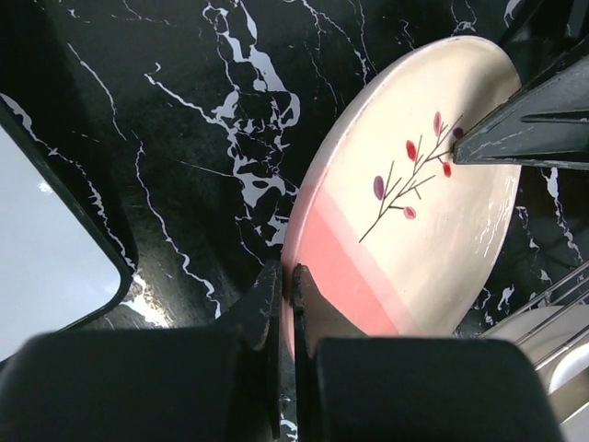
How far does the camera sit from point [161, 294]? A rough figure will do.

Maybe 9 inches.

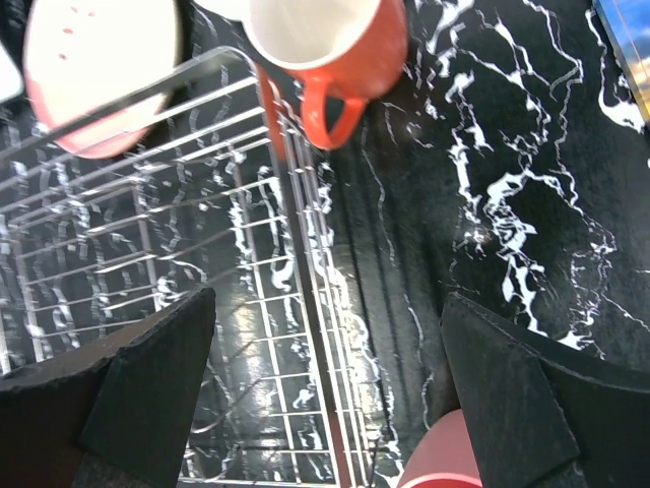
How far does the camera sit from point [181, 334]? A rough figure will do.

Maybe 5 inches.

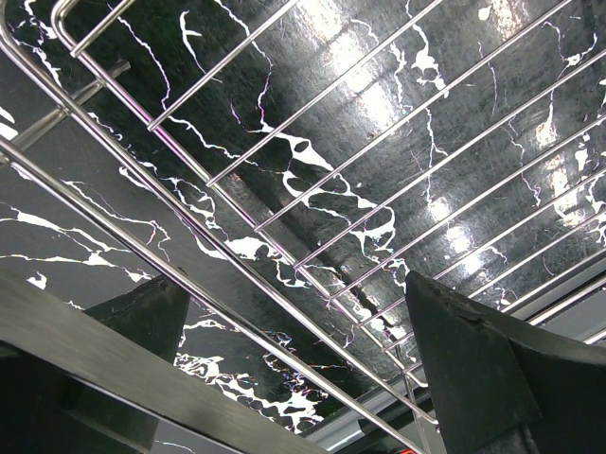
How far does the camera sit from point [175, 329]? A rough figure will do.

Maybe 5 inches.

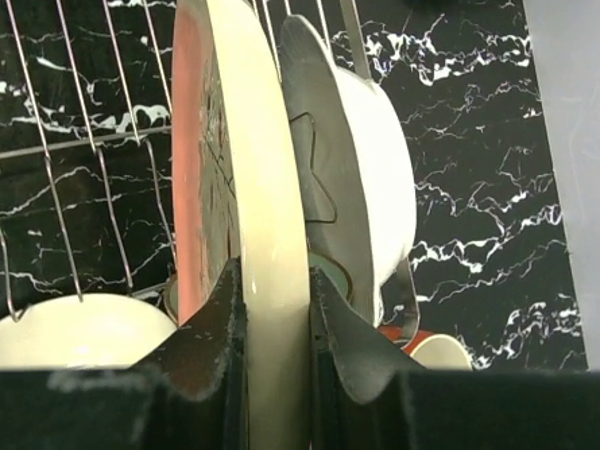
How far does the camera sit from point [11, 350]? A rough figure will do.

Maybe 12 inches.

